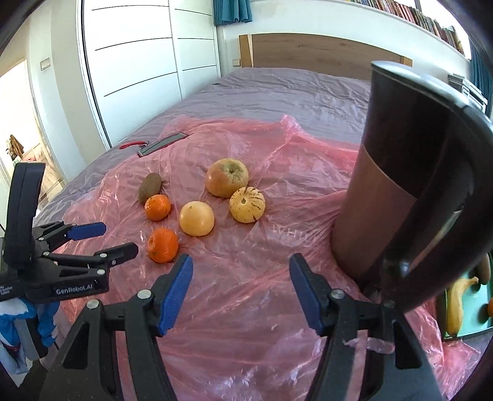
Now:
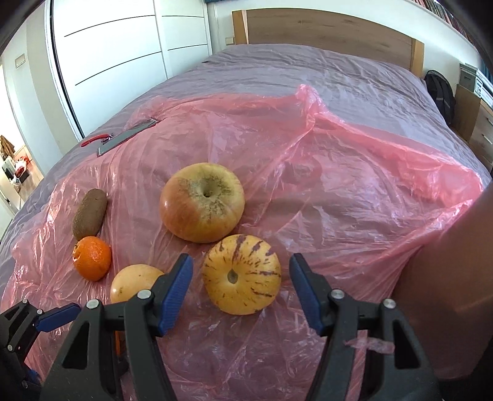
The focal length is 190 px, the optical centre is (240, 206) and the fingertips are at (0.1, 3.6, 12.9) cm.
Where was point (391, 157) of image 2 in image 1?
[339, 157]
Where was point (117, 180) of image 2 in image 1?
[170, 169]
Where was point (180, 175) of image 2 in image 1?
[218, 162]
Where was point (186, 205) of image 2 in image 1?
[222, 174]
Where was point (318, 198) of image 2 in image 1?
[286, 176]
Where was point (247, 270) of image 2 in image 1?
[250, 196]
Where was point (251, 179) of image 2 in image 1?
[252, 169]
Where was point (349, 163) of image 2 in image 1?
[309, 160]
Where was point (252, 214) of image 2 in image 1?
[252, 184]
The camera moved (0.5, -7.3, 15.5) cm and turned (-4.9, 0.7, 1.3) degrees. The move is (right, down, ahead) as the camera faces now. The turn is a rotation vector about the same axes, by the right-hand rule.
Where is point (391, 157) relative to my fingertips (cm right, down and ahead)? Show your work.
In image 1: (339, 157)
Lens distortion: too large to triangulate
Depth by eye ≈ 16.9 cm
Right of the camera ≈ 18.2 cm
Down from the camera ≈ -5.9 cm
From the fingertips = (right, down, depth) - fingertips = (18.2, -5.9, 16.9) - (0.1, 3.6, 12.9) = (18.1, -9.5, 4.0) cm
Between the fingers? no
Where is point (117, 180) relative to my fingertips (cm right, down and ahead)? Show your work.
In image 1: (170, 169)
Lens distortion: too large to triangulate
Depth by eye ≈ 20.9 cm
Right of the camera ≈ -16.1 cm
Down from the camera ≈ -3.4 cm
From the fingertips = (right, down, depth) - fingertips = (-16.1, -3.4, 20.9) - (0.1, 3.6, 12.9) = (-16.2, -7.0, 8.0) cm
Between the fingers? no
